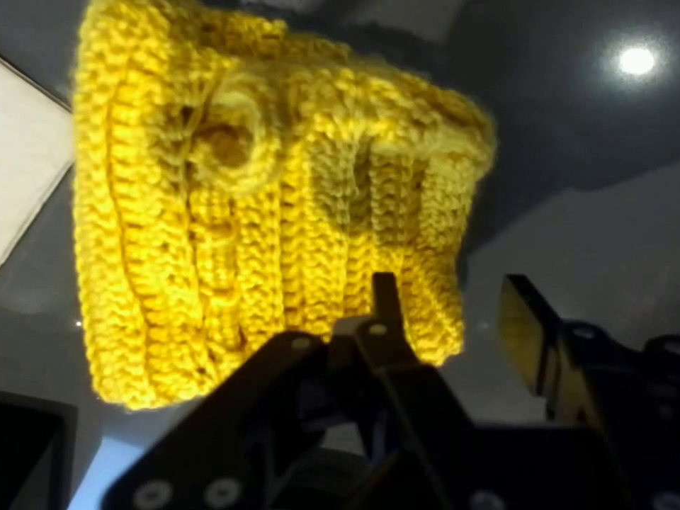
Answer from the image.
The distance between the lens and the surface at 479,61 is 20.8 cm.
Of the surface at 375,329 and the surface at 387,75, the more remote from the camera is the surface at 387,75.
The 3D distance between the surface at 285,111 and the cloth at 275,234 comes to 3.9 cm.
